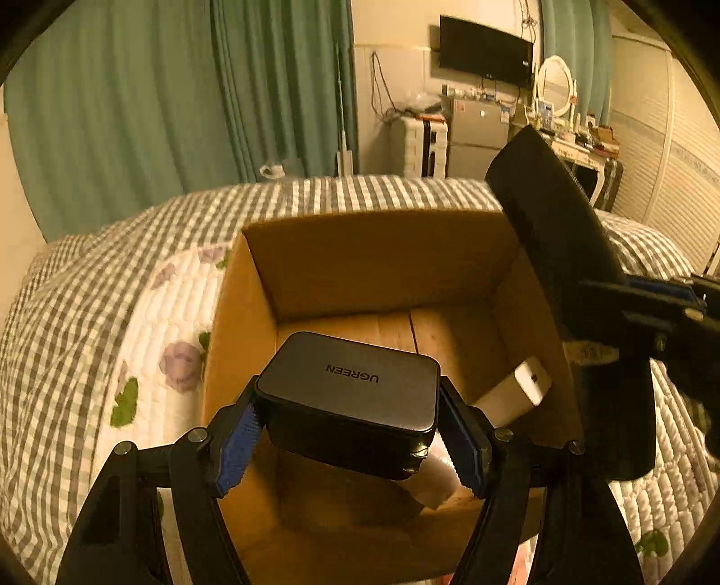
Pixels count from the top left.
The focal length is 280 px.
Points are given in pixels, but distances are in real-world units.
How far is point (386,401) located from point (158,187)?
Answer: I'd say 132.4 cm.
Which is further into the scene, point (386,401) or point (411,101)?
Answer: My answer is point (411,101).
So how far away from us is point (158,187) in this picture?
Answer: Roughly 92.3 cm.
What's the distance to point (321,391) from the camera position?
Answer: 9.3 cm.
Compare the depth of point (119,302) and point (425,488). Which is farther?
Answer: Probably point (119,302).
